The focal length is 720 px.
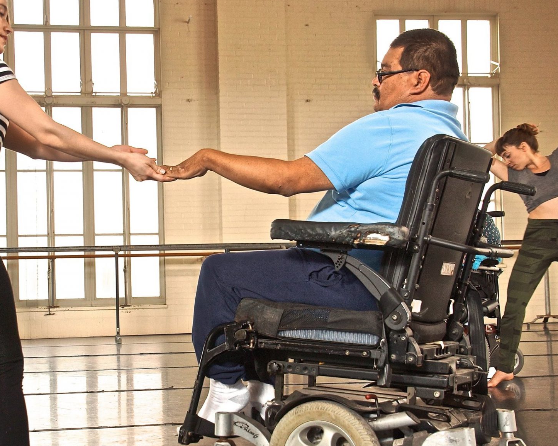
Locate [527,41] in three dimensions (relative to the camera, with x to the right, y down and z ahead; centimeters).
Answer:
(304, -222, 894)

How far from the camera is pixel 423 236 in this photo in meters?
1.71

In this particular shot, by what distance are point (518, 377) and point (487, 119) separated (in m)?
5.30

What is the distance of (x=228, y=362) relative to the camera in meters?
1.87

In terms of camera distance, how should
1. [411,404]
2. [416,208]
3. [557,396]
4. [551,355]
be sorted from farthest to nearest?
[551,355] > [557,396] > [411,404] > [416,208]

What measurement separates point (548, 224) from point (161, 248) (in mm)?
4307

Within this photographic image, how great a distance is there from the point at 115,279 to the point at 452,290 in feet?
19.9

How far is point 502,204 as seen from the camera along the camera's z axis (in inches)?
343

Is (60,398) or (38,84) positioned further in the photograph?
(38,84)

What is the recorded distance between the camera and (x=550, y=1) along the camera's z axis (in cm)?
897

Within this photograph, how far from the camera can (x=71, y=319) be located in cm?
798

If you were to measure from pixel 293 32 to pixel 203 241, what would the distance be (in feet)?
8.72

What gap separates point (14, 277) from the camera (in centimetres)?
798

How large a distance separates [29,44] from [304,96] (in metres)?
3.20

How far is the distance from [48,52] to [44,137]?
7.05 metres

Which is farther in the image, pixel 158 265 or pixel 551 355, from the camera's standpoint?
pixel 158 265

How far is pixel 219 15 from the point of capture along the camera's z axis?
26.5 ft

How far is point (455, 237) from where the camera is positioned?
6.20 feet

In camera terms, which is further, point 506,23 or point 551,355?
point 506,23

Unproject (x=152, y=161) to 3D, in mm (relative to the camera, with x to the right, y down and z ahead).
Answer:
(-375, -182, 2137)

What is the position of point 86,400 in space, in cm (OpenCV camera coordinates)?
(-98, 90, 363)

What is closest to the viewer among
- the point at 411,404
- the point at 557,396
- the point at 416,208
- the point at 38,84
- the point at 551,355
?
the point at 416,208

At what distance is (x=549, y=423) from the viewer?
2902 mm
